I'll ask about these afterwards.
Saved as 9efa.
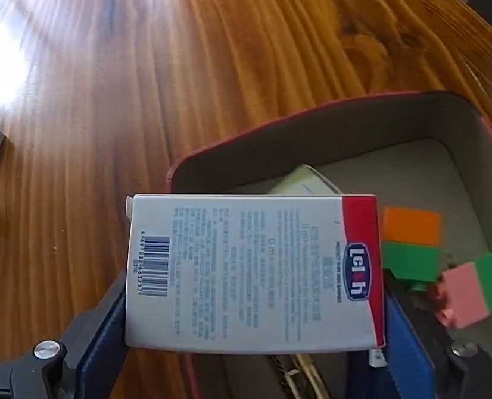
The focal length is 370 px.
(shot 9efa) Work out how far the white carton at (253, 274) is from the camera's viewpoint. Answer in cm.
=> 9.6 cm
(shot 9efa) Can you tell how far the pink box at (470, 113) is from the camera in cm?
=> 17.1 cm
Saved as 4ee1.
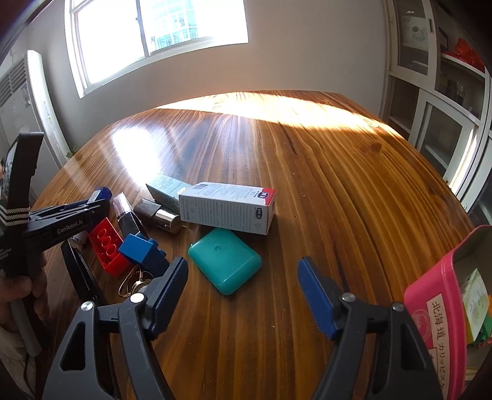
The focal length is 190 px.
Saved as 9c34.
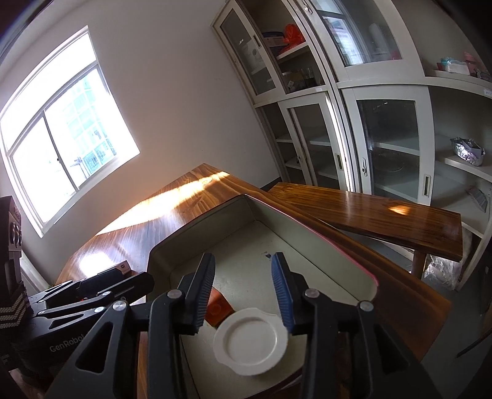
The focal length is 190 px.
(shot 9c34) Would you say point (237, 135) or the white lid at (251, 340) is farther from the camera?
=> point (237, 135)
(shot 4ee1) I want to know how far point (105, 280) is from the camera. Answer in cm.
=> 14.1 cm
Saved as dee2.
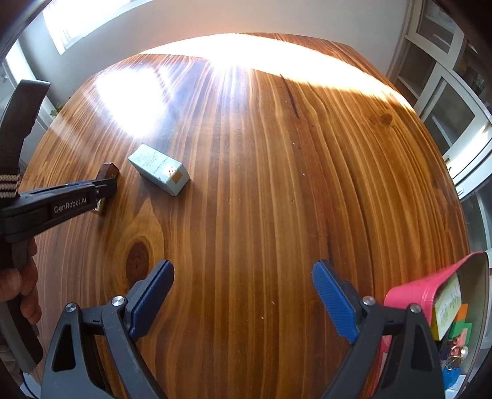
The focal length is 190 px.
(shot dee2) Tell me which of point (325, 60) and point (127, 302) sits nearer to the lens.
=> point (127, 302)
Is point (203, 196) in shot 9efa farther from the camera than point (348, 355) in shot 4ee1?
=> yes
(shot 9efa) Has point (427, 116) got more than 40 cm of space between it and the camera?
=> no
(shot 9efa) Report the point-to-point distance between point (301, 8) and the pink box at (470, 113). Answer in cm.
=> 18.7 cm
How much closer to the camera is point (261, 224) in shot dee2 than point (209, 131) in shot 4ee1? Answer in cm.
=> 17.6 cm
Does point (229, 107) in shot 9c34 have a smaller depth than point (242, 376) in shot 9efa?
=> no
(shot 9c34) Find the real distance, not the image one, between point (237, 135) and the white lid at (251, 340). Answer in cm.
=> 147.4 cm
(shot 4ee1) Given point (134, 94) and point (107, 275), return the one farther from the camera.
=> point (134, 94)
